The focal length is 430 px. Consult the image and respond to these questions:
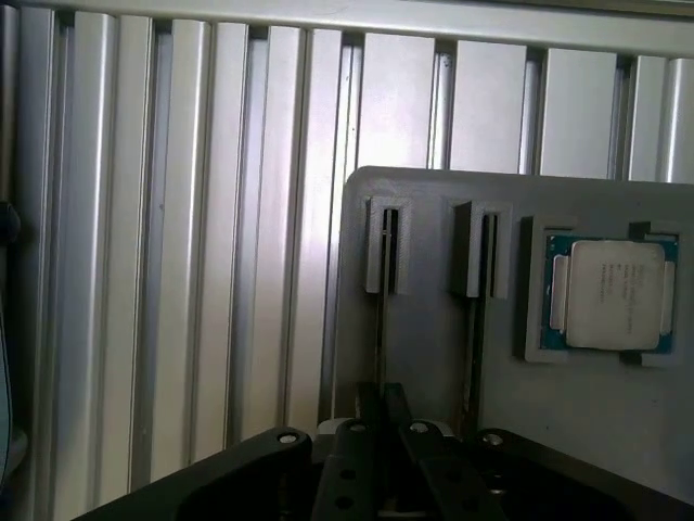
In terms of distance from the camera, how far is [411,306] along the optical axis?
17.5 cm

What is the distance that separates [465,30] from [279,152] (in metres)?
0.10

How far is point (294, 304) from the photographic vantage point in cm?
18.2

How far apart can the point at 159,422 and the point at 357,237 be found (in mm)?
115

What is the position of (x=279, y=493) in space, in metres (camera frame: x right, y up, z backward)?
(-0.015, -0.052, -0.096)

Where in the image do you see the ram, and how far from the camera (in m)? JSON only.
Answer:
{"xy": [380, 326], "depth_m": 0.172}

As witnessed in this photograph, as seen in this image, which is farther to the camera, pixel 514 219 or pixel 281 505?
pixel 514 219

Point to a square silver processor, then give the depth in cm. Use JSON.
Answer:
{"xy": [611, 293], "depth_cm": 16.3}

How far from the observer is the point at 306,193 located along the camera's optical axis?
18.1cm

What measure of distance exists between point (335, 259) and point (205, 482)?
0.367 feet

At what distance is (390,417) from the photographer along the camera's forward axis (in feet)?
0.39

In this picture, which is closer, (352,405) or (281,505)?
(281,505)

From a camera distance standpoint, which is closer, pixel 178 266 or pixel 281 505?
pixel 281 505

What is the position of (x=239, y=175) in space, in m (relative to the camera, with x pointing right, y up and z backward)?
(-0.045, 0.038, -0.181)

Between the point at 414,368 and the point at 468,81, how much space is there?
0.12 meters

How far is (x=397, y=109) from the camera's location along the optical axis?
0.18 meters

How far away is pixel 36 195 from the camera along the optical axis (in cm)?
17.7

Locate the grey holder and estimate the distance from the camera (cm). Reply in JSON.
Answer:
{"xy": [433, 369], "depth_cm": 17.6}

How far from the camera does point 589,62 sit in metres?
0.18

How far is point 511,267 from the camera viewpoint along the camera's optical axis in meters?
0.17
